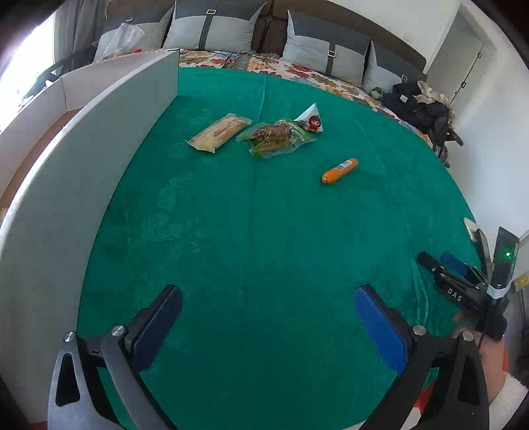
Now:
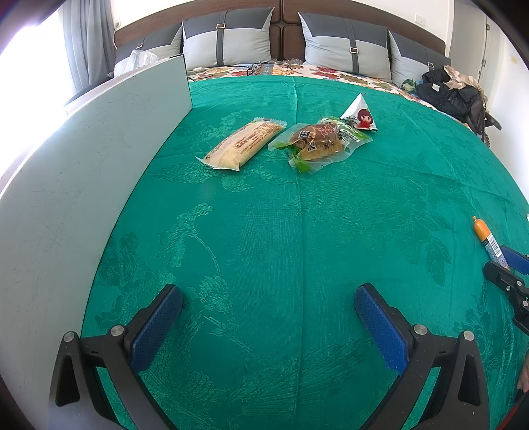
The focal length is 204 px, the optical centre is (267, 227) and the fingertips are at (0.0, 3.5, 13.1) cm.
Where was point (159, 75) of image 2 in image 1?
[158, 69]
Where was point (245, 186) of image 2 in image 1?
[218, 165]
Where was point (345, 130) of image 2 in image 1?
[294, 131]
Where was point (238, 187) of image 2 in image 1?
[213, 165]
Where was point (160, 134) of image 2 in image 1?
[152, 117]
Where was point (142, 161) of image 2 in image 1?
[136, 139]
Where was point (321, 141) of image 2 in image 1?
[274, 138]
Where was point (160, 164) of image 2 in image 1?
[152, 142]
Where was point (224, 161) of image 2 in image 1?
[205, 145]
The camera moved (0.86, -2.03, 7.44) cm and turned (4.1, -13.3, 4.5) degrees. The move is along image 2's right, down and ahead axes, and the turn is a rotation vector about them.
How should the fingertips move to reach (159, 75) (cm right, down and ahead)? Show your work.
Match in image 1: (158, 69)
Lens distortion: too large to triangulate
Depth by eye ≈ 16.3 cm
Right of the camera ≈ -12.6 cm
Down from the camera ≈ -17.7 cm
Offset = (right, down, depth) - fingertips = (-12.6, -17.7, 16.3) - (0.0, 3.5, 13.1) = (-12.6, -21.2, 3.2) cm
Between the fingers? no
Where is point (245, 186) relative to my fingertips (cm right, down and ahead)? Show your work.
Match in image 1: (218, 165)
Lens distortion: too large to triangulate
Depth by eye ≈ 15.9 cm
Right of the camera = (x - centre x) · depth / focal length = (245 - 267) · 15.9 / 204 = -1.7 cm
Down from the camera = (y - centre y) · depth / focal length = (186 - 227) · 15.9 / 204 = -3.2 cm
Offset = (right, down, depth) - fingertips = (-1.7, -3.2, 15.9) - (0.0, 3.5, 13.1) = (-1.7, -6.7, 2.8) cm
Between the fingers? no
